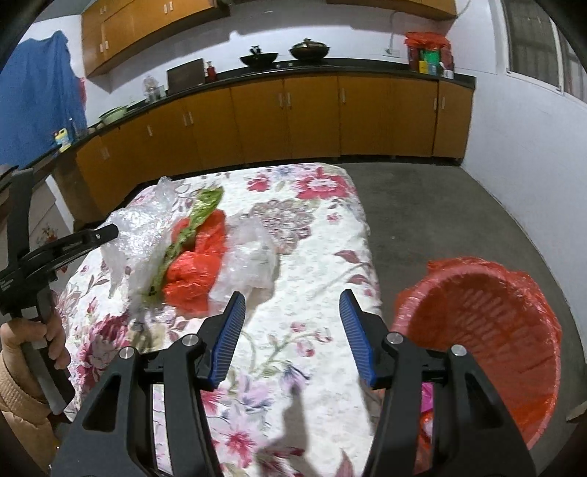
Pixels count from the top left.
Please report the distance between the lens and the point at <158, 157>. 1646 millimetres
Give me the range from the camera to the point at <158, 106>. 1352 millimetres
Is the point at <330, 153> less than 900 millimetres out from the lens? (Y/N) N
From this vantage point, how far off is the point at <246, 430>? 137 millimetres
Depth estimate for the point at <292, 428>, please. 137 millimetres
